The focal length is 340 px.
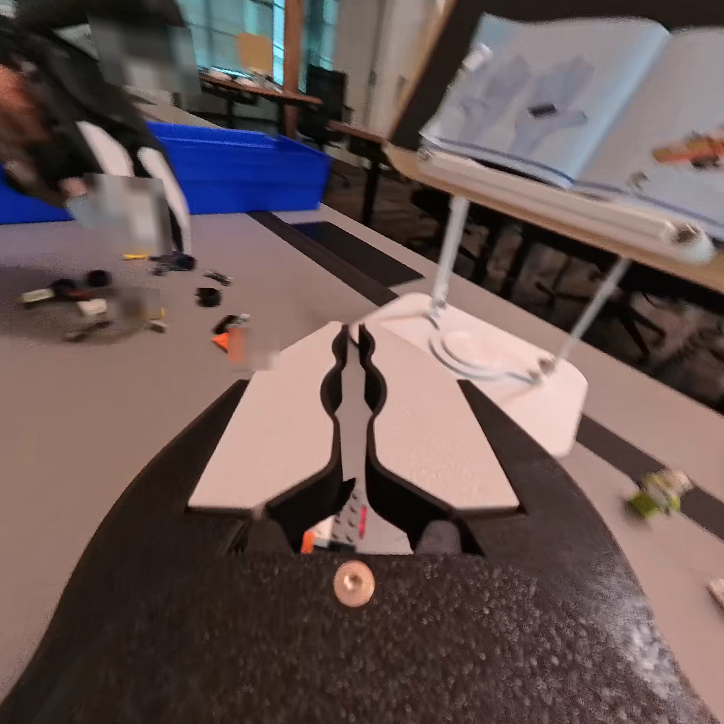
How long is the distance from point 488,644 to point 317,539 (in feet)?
0.507

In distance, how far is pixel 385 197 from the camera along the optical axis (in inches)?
155.82

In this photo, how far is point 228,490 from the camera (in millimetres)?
67

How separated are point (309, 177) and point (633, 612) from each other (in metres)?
0.703

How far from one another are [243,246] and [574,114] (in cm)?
40.9

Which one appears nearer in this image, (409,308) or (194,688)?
(194,688)

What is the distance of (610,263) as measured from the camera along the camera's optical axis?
137.9 cm

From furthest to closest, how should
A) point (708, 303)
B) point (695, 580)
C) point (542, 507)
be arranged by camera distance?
point (708, 303), point (695, 580), point (542, 507)

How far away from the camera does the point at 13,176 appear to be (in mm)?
245

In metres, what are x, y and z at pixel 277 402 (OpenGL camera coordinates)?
(-0.022, -0.010, -0.088)

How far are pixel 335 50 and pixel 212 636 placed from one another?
6643mm

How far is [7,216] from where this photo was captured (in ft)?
1.316

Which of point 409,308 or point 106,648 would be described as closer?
point 106,648

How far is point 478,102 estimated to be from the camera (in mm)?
268

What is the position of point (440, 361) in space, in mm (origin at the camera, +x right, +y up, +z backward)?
(79, 2, -345)

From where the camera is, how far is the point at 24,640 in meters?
0.143

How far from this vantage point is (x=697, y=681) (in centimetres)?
18.2

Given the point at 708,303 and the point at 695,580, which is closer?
the point at 695,580

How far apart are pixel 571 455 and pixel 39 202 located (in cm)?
66.1

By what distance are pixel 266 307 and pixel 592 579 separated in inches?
14.15

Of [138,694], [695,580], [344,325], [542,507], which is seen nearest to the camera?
[138,694]

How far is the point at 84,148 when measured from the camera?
0.695ft

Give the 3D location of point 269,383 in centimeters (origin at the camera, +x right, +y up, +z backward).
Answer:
(-2.6, -0.6, -9.4)
